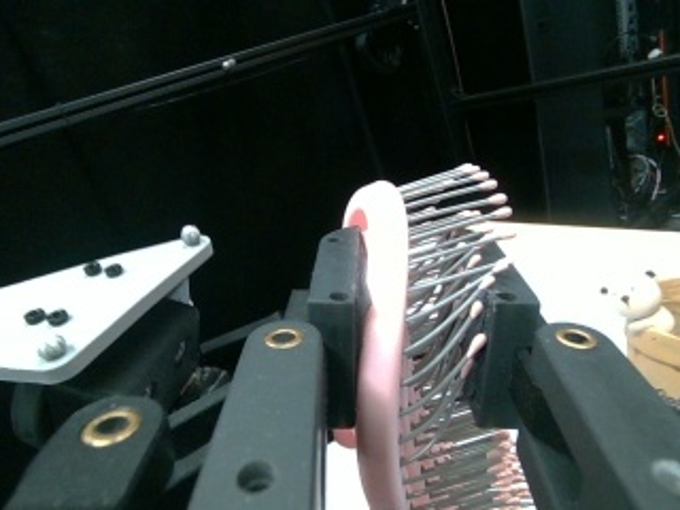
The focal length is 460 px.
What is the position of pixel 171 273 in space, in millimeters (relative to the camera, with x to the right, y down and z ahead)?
(-50, 5, 141)

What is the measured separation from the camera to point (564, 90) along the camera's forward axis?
1136 millimetres

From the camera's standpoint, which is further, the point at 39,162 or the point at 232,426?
the point at 39,162

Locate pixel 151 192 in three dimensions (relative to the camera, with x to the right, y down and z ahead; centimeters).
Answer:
(-44.2, -14.8, 111.5)

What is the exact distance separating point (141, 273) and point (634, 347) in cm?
26.4

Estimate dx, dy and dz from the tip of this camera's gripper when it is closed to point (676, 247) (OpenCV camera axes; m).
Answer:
(0.329, -0.014, 0.338)

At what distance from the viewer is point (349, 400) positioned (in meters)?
0.08

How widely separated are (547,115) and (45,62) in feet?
4.30

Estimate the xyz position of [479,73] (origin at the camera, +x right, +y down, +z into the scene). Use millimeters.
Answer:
(436, -568, 1417)

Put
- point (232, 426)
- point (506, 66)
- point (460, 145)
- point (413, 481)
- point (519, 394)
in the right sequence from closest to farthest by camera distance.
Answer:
point (232, 426)
point (519, 394)
point (413, 481)
point (506, 66)
point (460, 145)

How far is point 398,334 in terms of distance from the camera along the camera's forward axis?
8.2 centimetres

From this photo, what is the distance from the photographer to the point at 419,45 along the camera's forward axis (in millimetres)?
1414

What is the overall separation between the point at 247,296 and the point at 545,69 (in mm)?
1121

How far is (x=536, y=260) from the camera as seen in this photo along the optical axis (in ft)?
1.68

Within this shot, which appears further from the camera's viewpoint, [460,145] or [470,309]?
[460,145]

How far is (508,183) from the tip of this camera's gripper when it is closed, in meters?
1.55

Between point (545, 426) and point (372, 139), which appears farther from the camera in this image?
point (372, 139)

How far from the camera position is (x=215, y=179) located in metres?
1.19

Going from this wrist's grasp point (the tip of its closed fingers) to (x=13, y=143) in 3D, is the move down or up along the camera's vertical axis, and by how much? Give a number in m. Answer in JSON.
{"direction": "up", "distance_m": 0.228}

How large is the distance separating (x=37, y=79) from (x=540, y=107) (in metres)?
1.29

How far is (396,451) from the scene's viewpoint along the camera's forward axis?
0.08 meters

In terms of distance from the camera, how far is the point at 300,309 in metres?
0.08

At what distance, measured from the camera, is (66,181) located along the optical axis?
3.358 ft

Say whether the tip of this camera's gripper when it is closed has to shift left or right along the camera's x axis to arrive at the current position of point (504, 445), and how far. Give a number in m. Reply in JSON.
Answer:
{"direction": "right", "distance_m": 0.023}

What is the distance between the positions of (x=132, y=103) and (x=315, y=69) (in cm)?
52.1

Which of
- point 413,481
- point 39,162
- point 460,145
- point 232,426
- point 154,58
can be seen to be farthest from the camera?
point 460,145

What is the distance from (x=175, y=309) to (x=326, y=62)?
1291mm
